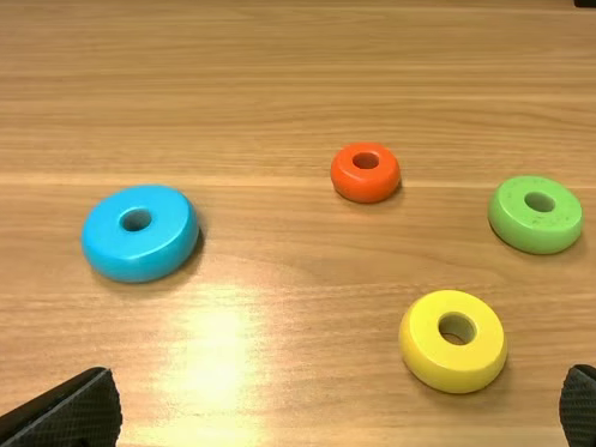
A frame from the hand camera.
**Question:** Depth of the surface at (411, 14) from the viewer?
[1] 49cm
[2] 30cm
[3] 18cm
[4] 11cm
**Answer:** [1] 49cm

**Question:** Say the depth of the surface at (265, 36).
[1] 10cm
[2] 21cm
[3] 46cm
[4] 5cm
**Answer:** [3] 46cm

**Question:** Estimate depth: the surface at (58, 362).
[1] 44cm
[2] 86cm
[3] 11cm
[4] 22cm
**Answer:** [4] 22cm

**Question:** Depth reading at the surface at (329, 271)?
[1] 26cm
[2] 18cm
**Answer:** [1] 26cm

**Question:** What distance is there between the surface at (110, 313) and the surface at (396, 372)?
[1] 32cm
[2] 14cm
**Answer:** [2] 14cm

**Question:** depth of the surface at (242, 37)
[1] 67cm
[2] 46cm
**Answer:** [2] 46cm

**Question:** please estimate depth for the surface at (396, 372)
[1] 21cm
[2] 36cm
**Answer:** [1] 21cm

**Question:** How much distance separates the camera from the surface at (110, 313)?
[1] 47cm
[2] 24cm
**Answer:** [2] 24cm

